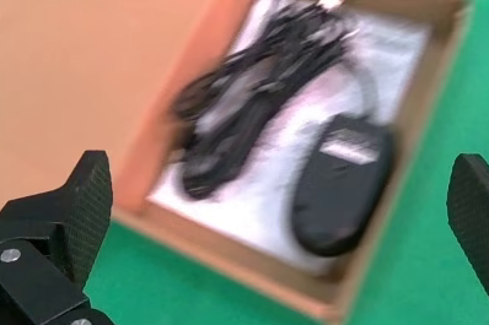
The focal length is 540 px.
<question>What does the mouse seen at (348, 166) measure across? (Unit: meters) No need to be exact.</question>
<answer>0.05 meters</answer>
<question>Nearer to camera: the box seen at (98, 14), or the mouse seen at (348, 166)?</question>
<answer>The mouse</answer>
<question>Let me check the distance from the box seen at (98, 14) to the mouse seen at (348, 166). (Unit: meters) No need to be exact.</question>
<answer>0.27 meters</answer>
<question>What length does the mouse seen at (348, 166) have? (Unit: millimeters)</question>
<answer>96 millimeters</answer>
